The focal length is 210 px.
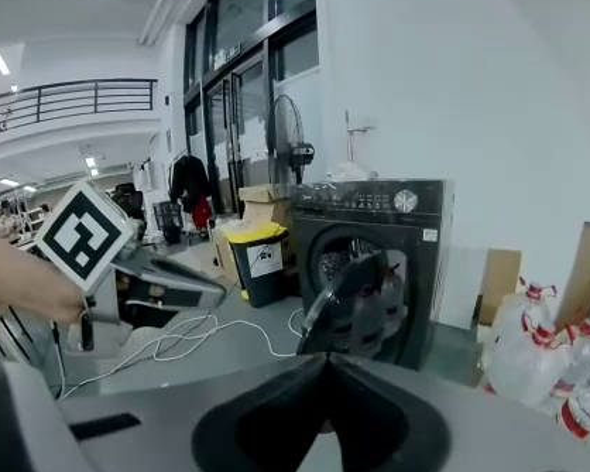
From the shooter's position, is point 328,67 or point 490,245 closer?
point 490,245

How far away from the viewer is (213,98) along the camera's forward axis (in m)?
3.15

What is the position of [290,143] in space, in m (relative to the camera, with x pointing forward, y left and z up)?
(1.473, 0.046, 0.658)

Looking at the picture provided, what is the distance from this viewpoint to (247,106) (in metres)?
2.63

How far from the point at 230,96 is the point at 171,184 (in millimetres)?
1626

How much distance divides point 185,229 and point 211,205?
2.359 feet

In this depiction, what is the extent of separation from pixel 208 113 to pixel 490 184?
3.94 m

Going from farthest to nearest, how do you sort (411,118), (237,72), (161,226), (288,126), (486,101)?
(161,226), (237,72), (288,126), (411,118), (486,101)

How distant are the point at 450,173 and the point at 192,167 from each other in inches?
137.43

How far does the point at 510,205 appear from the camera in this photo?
0.81 metres

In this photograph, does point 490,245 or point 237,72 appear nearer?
point 490,245

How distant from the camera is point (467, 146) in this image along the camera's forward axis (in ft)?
2.99

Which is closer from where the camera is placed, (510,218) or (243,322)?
(510,218)

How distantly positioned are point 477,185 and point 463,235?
306 mm

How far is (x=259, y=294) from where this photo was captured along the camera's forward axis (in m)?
1.52

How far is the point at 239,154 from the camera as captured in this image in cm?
294.1

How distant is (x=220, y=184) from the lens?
351.2cm

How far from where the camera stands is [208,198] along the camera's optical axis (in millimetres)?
3718

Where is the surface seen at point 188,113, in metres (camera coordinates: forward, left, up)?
(3.961, 2.233, 2.490)

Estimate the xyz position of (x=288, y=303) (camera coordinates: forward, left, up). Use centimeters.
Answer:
(156.1, 5.5, -50.2)

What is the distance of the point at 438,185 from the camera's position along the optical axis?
19.58 inches

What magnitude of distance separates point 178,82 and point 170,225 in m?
2.92

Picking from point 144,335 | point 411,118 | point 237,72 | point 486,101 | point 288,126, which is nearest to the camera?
point 486,101
